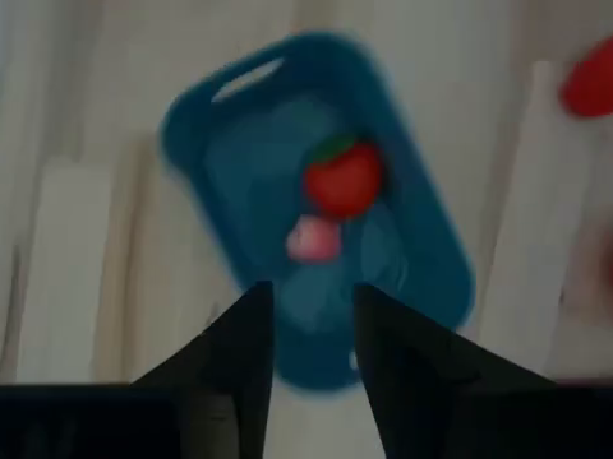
I'd like the distance from the camera to the blue container near (242,135). Report lengths in meters.
Answer: about 0.236 metres
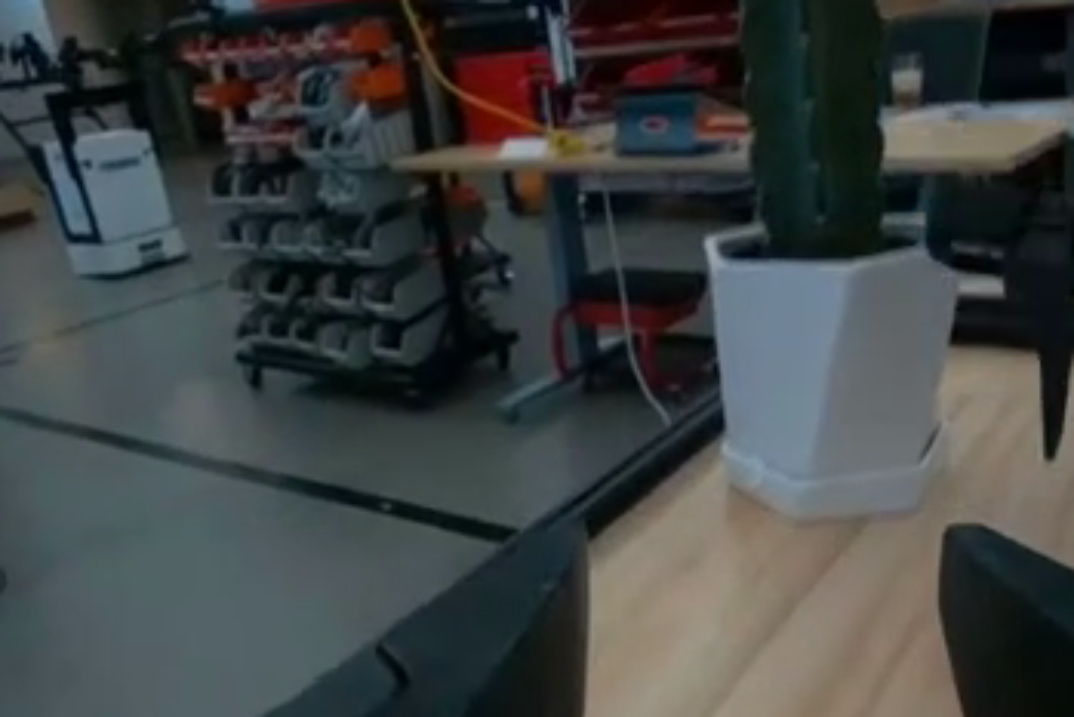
I'd like the distance from the camera to the white pot near (832,324). Report lengths in meters.
Answer: about 0.487 metres
